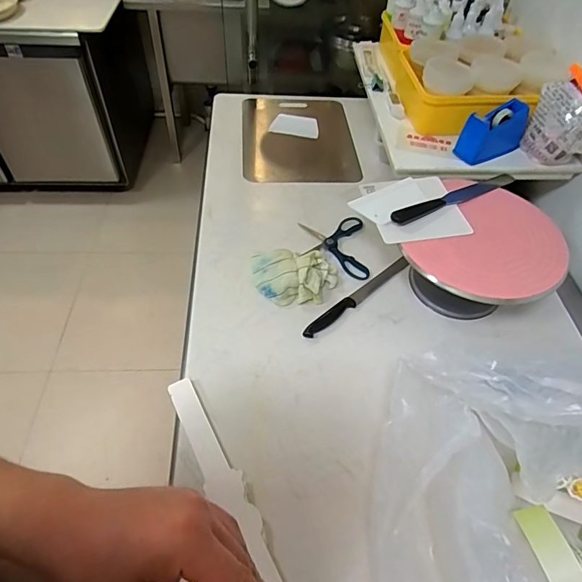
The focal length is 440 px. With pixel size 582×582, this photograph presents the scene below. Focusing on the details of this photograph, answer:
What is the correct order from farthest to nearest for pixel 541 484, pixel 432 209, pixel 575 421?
1. pixel 432 209
2. pixel 541 484
3. pixel 575 421

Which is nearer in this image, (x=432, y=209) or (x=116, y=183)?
(x=432, y=209)

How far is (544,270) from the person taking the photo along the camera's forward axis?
71.5 centimetres

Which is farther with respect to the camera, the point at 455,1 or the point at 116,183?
the point at 116,183

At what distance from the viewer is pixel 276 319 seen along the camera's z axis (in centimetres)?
78.7

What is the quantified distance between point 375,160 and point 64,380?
138.4 centimetres

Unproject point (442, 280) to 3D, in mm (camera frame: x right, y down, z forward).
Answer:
(249, -17, 717)

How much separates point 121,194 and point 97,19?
2.896ft

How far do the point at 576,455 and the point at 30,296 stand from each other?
2.051 m

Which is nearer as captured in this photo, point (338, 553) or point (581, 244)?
point (338, 553)

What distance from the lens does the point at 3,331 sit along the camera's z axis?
180.4cm

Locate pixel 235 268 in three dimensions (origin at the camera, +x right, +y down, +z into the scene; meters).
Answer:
(-0.107, -0.043, 0.845)

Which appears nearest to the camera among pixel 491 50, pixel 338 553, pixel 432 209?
pixel 338 553

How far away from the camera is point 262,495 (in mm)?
613

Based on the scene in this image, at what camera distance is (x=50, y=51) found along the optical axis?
1682 millimetres

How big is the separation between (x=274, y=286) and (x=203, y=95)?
2.067 metres

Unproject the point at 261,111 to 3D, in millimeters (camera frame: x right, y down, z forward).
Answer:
(-88, -535, 1297)

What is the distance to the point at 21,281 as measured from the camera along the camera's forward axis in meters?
1.947

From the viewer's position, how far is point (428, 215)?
77.3 centimetres

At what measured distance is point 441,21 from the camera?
39.50 inches

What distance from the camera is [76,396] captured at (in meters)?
1.658

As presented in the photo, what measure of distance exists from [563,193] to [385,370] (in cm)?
58.8

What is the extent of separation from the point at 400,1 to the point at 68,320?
167.5cm
